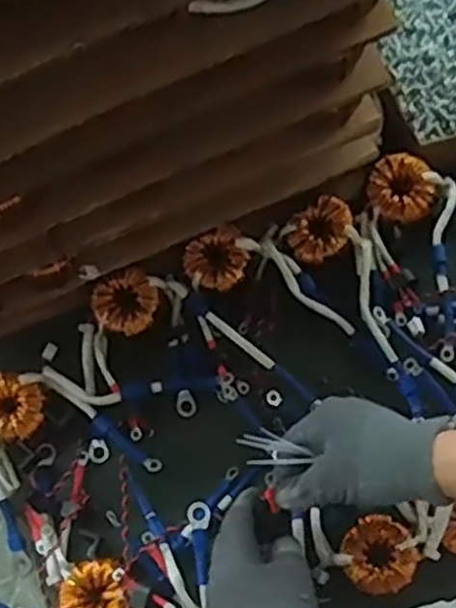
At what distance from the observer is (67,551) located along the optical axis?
581mm

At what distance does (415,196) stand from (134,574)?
0.385 m

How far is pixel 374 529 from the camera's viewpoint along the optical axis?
56.0 centimetres

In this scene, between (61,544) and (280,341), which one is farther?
(280,341)

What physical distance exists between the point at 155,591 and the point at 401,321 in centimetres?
29.5

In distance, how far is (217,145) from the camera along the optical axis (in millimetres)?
561

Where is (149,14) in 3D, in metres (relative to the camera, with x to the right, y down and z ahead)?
(-0.041, -0.146, 0.428)

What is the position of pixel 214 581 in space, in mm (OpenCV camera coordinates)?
(-9, 183, 476)

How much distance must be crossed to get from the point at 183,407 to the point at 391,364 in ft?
0.578

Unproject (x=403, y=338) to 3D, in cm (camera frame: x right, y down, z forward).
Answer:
(13.9, 2.9, 60.2)

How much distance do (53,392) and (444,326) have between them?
1.069ft

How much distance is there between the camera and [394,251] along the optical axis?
66.0 centimetres

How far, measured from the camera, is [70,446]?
2.081ft

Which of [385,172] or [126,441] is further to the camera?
[385,172]

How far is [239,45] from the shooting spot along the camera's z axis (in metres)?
0.481

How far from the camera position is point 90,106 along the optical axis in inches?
18.25

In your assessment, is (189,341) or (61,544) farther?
(189,341)

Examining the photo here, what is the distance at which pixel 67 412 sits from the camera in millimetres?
627

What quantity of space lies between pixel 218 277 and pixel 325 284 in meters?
0.090

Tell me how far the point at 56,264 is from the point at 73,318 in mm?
85

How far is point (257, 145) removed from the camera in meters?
0.583
